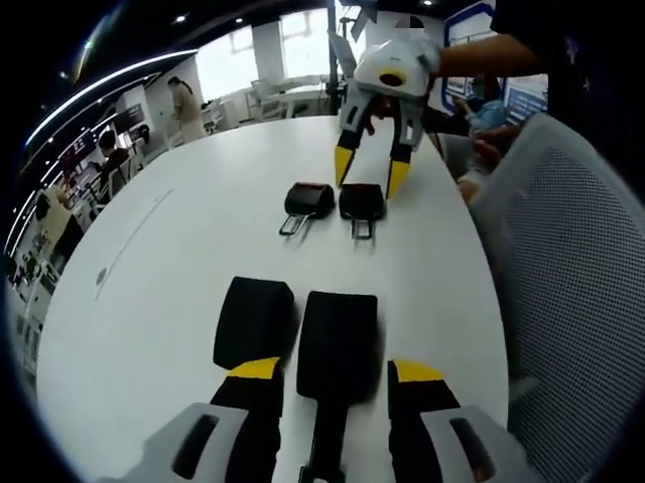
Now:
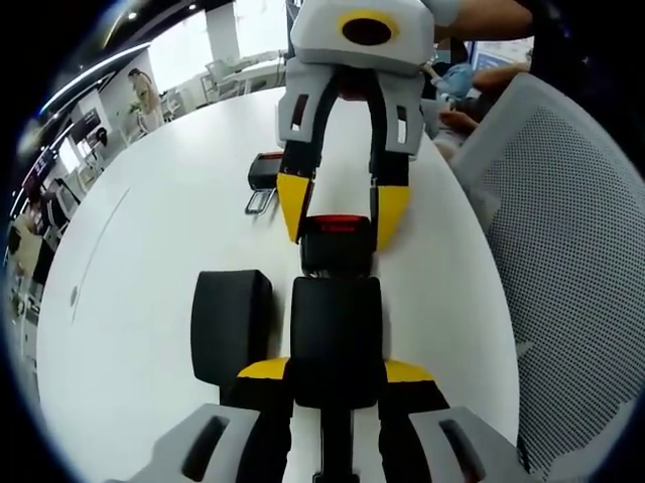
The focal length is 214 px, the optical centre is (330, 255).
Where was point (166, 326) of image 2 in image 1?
[193, 320]
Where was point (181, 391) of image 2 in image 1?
[196, 378]
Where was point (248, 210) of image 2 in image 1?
[282, 232]
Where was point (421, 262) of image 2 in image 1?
[431, 291]
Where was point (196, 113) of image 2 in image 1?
[238, 129]
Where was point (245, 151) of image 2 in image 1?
[283, 175]
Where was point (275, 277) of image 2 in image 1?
[298, 292]
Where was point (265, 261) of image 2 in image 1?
[291, 276]
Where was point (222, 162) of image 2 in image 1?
[261, 183]
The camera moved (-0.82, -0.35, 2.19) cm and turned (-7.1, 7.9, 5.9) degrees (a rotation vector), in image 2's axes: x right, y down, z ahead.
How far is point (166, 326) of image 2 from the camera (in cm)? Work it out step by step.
Match in image 1: (193, 320)
Lens distortion: too large to triangulate
Estimated depth: about 13.8 cm
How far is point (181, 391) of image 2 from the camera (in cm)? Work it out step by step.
Match in image 1: (196, 378)
Lens distortion: too large to triangulate
Estimated depth: about 11.0 cm
